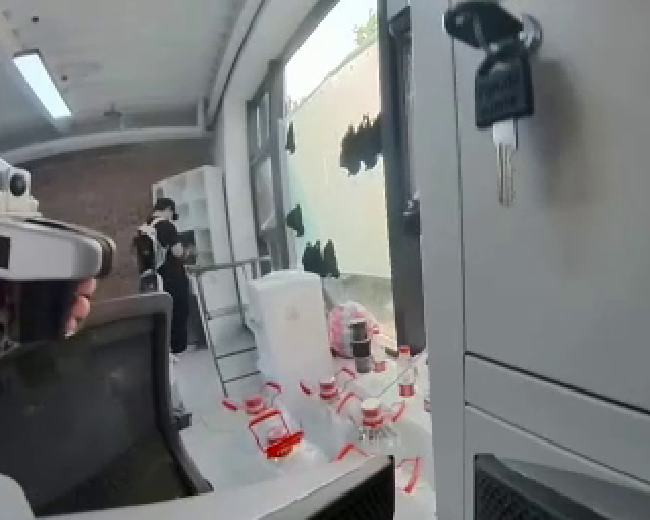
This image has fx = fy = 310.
distance from the key at (496, 94) to the point at (410, 472) is roughly 77.0 centimetres
The range from the camera to the key at (496, 94) is 9.1 centimetres.
The camera is separated from the point at (638, 145) by 6.2 centimetres.
The Euclidean distance from the point at (141, 345) to the point at (416, 357) measures 85.7 centimetres.
The estimated depth of the point at (416, 357) from the camera is 106.1 centimetres.
Behind the point at (520, 162), at a greater camera distance, sits the point at (410, 472), by 50.4 centimetres.
